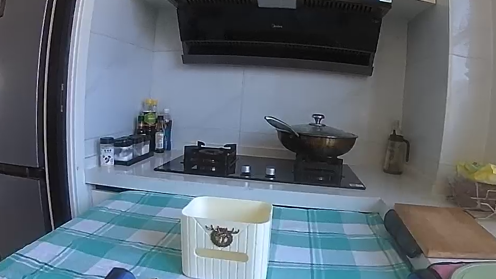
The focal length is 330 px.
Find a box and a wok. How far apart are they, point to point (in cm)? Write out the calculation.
Box: at (226, 235), depth: about 54.3 cm
Wok: at (317, 140), depth: about 112.7 cm
Offset across the image: about 32.7 cm
Depth offset = 112.7 - 54.3 = 58.4 cm
Straight-line distance = sqrt(offset across the image^2 + depth offset^2) = sqrt(32.7^2 + 58.4^2) = 66.9 cm
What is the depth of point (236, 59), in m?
1.385
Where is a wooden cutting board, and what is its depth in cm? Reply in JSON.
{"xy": [446, 233], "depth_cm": 64.0}
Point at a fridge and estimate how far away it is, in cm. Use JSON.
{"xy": [9, 138], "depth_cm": 98.6}
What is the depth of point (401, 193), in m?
1.037
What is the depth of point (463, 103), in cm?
96.1
